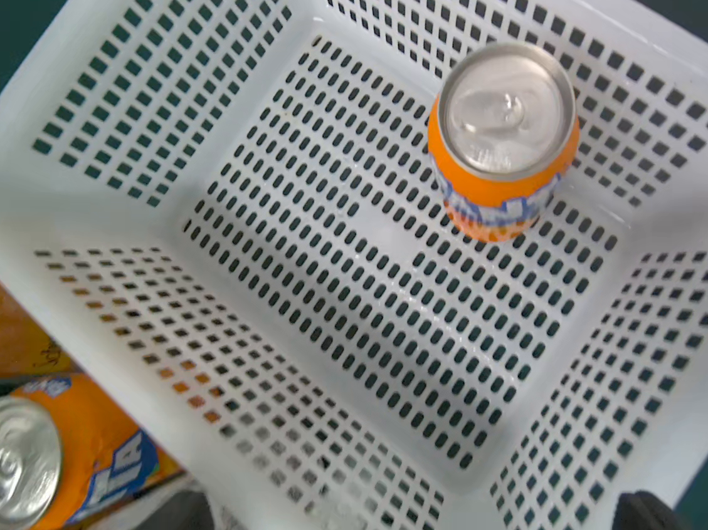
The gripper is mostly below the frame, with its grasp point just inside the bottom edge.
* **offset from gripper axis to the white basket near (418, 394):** 0.9 centimeters right; 10.1 centimeters down
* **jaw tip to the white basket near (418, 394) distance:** 18.6 centimeters
